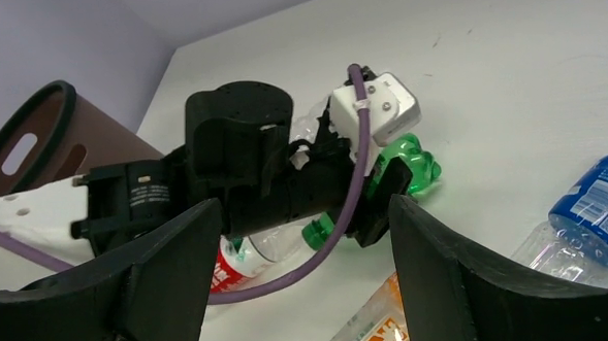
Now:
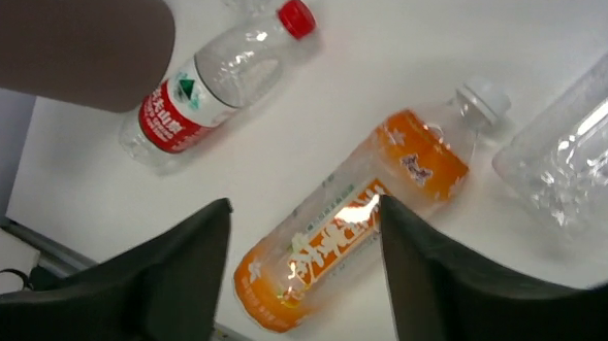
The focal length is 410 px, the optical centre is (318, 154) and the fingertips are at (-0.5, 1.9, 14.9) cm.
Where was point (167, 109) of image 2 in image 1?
[219, 261]
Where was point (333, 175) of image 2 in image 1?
[356, 316]
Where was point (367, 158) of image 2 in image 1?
[382, 301]
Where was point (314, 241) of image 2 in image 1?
out of view
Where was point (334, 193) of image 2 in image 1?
[358, 329]
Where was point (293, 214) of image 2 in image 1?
out of view
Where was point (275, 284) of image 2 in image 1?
out of view
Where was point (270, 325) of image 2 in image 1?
out of view
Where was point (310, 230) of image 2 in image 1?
out of view
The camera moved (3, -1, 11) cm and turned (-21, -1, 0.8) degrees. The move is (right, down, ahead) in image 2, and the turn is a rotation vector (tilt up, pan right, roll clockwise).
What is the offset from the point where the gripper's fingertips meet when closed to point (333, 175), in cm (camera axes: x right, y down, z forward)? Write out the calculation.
In image 1: (356, 316)
Lens distortion: small
With the camera's turn undone = (356, 316) rotated by (21, 1, -0.8) degrees = (361, 158)
Parallax in x = 361 - 333 = 28 px
Pixels from centre = 361 - 318 = 43 px
Depth = (focal length * move right - pixels from centre * move ahead) / parallax = (410 * 3 - 43 * 11) / 28 = (1230 - 473) / 28 = 757 / 28 = 27.0 cm
Right of the camera = (x - centre x) * depth / focal length = (333 - 318) * 27.0 / 410 = 1.0 cm
Down from the camera = (y - centre y) * depth / focal length = (175 - 154) * 27.0 / 410 = 1.4 cm
From the fingertips = (right, down, depth) - fingertips = (1.0, 1.4, 27.0) - (-0.5, 1.9, 14.9) = (1.5, -0.5, 12.1) cm
Between the fingers? no
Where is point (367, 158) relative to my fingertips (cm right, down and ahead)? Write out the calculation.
In image 1: (382, 301)
Lens distortion: small
With the camera's turn undone = (382, 301) rotated by (21, 1, -0.8) degrees = (386, 144)
Parallax in x = 386 - 367 = 19 px
Pixels from centre = 386 - 318 = 68 px
Depth = (focal length * move right - pixels from centre * move ahead) / parallax = (410 * 3 - 68 * 11) / 19 = (1230 - 748) / 19 = 482 / 19 = 25.4 cm
Right of the camera = (x - centre x) * depth / focal length = (367 - 318) * 25.4 / 410 = 3.0 cm
Down from the camera = (y - centre y) * depth / focal length = (158 - 154) * 25.4 / 410 = 0.2 cm
From the fingertips = (right, down, depth) - fingertips = (3.0, 0.2, 25.4) - (-0.5, 1.9, 14.9) = (3.5, -1.7, 10.5) cm
Between the fingers? no
